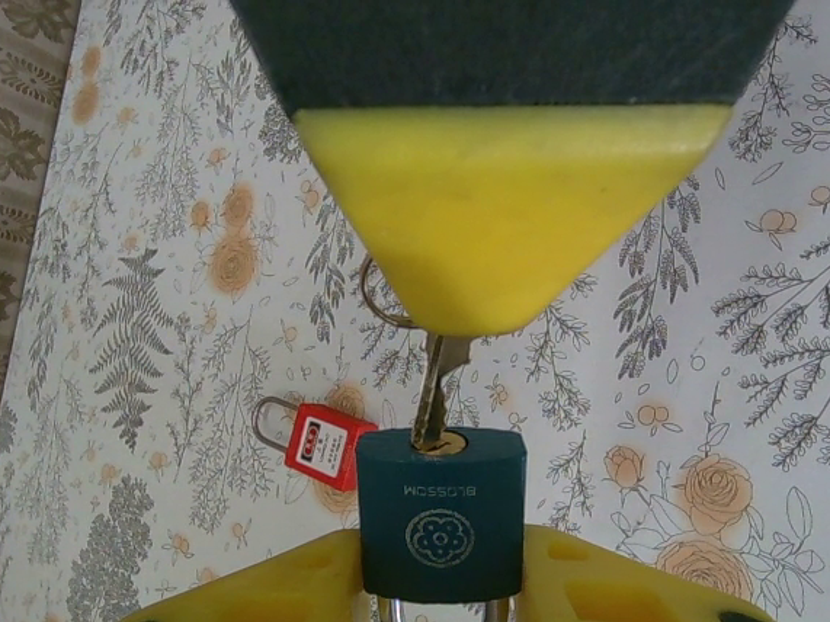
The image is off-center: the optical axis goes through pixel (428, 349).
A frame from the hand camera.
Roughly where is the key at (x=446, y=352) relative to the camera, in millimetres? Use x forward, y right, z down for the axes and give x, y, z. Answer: (79, 3, 0)
